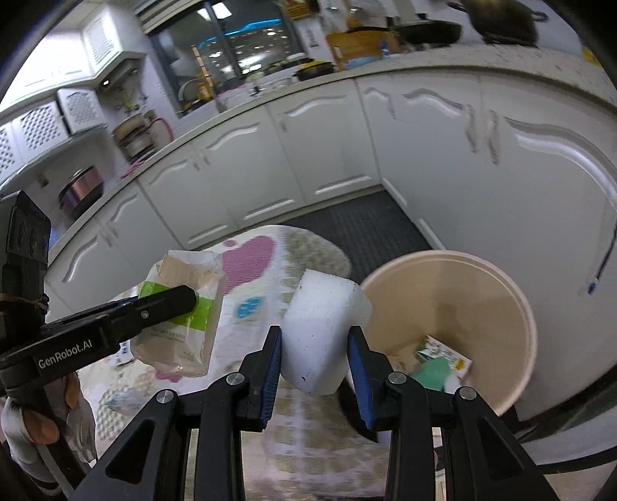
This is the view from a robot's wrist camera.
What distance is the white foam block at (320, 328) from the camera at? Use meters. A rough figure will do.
0.11 meters
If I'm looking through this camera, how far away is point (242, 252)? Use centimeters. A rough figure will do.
38 centimeters
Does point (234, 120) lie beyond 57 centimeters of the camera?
yes
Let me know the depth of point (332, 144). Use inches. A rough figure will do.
45 inches
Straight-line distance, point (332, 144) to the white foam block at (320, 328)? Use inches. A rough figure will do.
50 inches
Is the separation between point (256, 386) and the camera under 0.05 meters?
no
